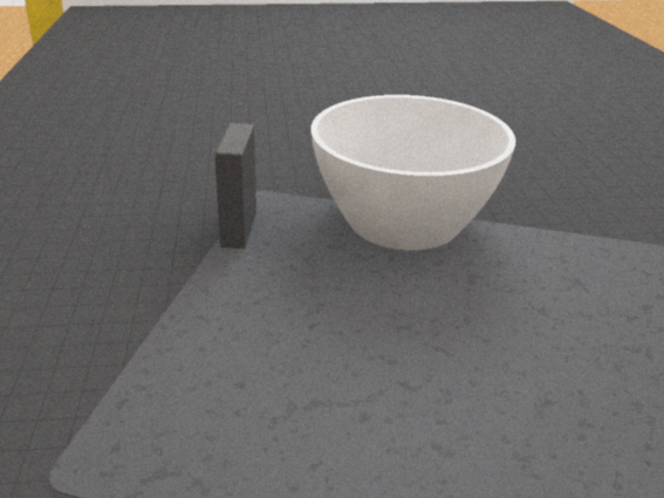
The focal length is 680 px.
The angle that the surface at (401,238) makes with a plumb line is 30 degrees.
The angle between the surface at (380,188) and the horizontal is 77 degrees.
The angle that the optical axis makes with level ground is 33 degrees.
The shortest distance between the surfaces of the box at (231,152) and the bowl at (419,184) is 4.1 cm.
